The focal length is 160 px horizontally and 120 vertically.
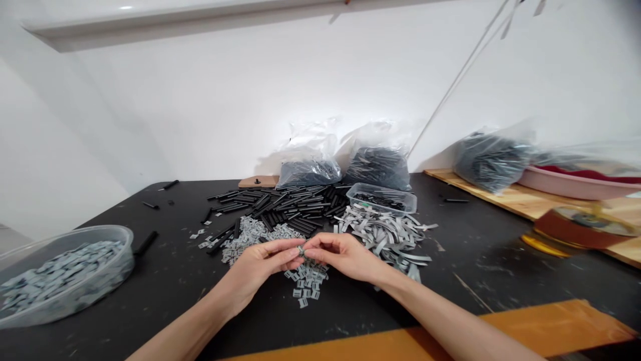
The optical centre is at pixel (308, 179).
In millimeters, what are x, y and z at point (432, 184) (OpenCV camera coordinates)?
(513, 27, 654)

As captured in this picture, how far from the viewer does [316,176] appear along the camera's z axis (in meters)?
0.538

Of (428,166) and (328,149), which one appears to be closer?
(328,149)

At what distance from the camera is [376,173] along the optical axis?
505 millimetres

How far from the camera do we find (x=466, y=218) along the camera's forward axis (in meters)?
0.446

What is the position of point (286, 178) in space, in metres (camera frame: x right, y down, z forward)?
(-0.077, -0.002, 0.551)

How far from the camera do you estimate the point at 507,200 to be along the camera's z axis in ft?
1.669

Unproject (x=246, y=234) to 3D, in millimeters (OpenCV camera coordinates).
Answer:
(-140, 165, 355)

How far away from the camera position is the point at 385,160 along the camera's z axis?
468mm

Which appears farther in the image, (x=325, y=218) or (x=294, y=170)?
(x=294, y=170)

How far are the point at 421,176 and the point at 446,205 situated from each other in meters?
0.289

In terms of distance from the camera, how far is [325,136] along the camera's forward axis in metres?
0.461

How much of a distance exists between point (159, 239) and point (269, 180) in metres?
0.371

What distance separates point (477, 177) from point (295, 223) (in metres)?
0.694

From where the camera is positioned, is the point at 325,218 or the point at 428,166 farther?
the point at 428,166

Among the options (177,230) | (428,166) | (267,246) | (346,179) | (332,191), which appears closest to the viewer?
(267,246)

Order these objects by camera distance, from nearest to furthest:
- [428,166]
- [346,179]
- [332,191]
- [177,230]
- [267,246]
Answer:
[267,246] < [177,230] < [332,191] < [346,179] < [428,166]

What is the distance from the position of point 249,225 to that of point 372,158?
417 mm

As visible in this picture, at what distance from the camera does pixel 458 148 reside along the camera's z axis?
26.25 inches

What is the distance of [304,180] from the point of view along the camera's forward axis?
544 millimetres

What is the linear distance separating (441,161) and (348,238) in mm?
764

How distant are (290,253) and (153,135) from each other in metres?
0.807

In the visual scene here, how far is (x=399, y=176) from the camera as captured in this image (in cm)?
50.9
